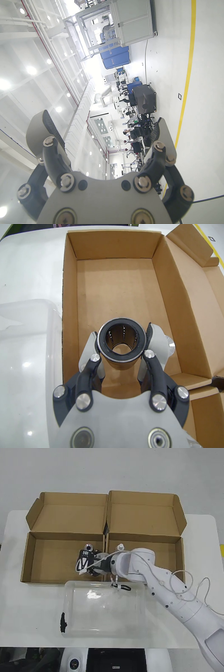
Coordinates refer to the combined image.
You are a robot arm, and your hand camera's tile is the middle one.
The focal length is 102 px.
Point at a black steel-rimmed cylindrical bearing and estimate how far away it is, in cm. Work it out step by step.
Location: (104, 348)
Opposite edges: (104, 356), (141, 326)
Size in pixels = √((141 - 104)² + (356 - 326)²) = 48 px
Actual size ≈ 4.9 cm
Depth = focal length · actual size / size in pixels = 102 · 4.9 / 48 = 10.4 cm
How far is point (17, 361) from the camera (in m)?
0.184
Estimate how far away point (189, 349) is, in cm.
18.4
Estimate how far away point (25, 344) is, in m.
0.193
